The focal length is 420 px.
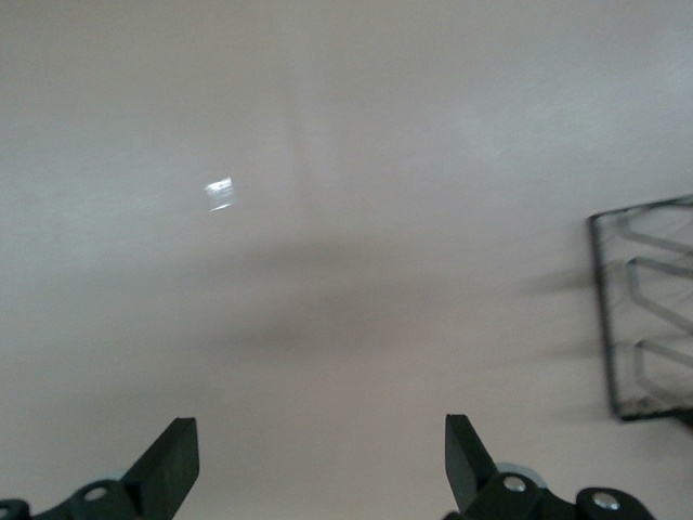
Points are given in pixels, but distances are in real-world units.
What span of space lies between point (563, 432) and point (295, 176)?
407 mm

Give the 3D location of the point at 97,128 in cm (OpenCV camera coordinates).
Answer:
(-27.8, -15.1, 45.9)

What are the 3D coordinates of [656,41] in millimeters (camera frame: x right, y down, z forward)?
(286, -208, 389)

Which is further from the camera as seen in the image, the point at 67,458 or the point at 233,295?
the point at 67,458

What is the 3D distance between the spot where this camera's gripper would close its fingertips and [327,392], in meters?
0.33

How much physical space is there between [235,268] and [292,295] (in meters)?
0.07

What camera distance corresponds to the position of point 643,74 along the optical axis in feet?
1.29

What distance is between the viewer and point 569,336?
443 mm

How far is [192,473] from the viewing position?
0.476 ft

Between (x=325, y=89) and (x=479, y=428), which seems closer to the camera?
(x=325, y=89)

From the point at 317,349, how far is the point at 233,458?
0.18 meters

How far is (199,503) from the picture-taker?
52.9 centimetres

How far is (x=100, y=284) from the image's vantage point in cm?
49.1

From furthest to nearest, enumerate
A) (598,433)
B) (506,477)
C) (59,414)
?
(59,414), (598,433), (506,477)

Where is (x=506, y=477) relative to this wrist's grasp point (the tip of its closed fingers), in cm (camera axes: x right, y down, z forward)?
(5.0, -0.8, -5.8)

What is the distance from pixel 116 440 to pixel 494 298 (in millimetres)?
492

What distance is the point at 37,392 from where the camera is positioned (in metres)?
0.53

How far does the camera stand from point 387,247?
0.45m

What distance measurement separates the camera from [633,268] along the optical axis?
42.4 centimetres

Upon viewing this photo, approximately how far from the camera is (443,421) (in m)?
0.47

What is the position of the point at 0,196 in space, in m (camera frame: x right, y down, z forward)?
(-0.408, -0.079, 0.486)

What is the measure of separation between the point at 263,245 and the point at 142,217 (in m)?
0.14

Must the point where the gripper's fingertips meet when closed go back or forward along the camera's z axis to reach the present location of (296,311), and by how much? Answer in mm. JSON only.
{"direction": "forward", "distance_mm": 307}

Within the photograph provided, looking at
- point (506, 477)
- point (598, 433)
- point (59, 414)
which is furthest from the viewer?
point (59, 414)

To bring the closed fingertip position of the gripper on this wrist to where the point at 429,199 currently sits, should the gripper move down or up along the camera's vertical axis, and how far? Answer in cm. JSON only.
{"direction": "up", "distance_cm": 12.9}

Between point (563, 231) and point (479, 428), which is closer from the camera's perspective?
point (563, 231)

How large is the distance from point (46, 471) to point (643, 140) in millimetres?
800
